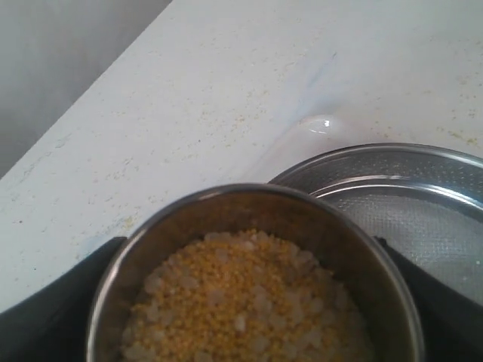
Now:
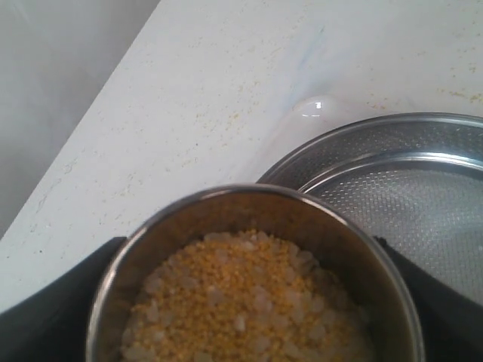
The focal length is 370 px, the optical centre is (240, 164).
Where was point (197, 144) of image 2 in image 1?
[200, 140]
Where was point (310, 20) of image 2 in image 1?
[325, 42]
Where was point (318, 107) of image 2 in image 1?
[326, 125]
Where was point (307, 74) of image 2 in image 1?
[317, 92]
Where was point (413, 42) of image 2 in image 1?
[420, 81]
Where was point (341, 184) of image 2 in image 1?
[341, 200]
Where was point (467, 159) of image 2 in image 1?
[461, 195]
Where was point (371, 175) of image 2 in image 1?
[370, 196]
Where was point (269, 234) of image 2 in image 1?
moved
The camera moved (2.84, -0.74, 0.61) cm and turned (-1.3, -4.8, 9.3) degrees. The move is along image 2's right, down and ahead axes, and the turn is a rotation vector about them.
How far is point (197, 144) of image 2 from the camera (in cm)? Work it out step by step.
Same point in image 1: (200, 140)
Lens distortion: small
Corrected for the turn = (200, 140) rotated by (1.3, 4.8, -9.3) degrees = (227, 136)
Disparity in x = 227 − 197 = 30 px
Pixels from centre = 227 − 240 = -13 px
Depth = (focal length × move right − pixels from centre × move ahead) / disparity = (370 × 2.84 − (-13) × 0.61) / 30 = (1050.8 − (-7.93)) / 30 = 1058.73 / 30 = 35.3 cm
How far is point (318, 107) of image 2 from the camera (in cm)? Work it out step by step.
Same point in image 1: (326, 125)
Lens distortion: small
Corrected for the turn = (326, 125) rotated by (1.3, 4.8, -9.3) degrees = (351, 99)
Disparity in x = 351 − 318 = 33 px
Pixels from centre = 351 − 240 = 111 px
Depth = (focal length × move right − pixels from centre × move ahead) / disparity = (370 × 2.84 − 111 × 0.61) / 33 = (1050.8 − 67.71) / 33 = 983.09 / 33 = 29.8 cm
